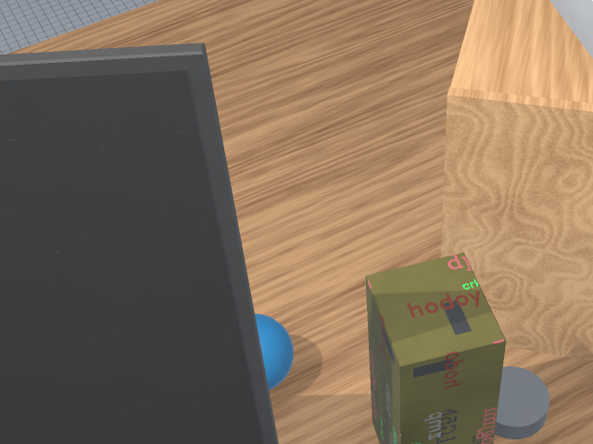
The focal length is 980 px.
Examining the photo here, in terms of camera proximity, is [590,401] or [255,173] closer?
[590,401]

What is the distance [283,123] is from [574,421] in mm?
458

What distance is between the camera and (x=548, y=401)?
79.0 centimetres

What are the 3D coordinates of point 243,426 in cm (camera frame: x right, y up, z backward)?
(-3.6, -13.8, -65.8)

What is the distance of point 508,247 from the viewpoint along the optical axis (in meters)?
0.76

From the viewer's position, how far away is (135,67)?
436 mm

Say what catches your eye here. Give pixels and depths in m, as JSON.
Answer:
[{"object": "cap", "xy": [521, 404], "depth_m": 0.790}, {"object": "box", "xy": [433, 354], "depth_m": 0.623}]

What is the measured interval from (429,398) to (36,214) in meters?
0.29

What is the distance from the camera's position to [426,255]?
0.93m

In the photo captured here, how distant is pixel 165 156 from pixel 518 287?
0.41 metres

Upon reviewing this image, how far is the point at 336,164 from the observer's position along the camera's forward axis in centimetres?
102.7

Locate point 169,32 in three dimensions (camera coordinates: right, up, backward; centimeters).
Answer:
(-15.8, 23.5, -121.2)

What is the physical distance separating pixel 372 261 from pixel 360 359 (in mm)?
113

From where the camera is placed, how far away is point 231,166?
3.402 ft

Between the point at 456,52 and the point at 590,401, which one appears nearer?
the point at 590,401

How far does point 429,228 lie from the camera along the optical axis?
954 millimetres

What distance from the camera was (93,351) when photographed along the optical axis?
0.60 metres

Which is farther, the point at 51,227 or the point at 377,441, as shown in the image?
the point at 377,441
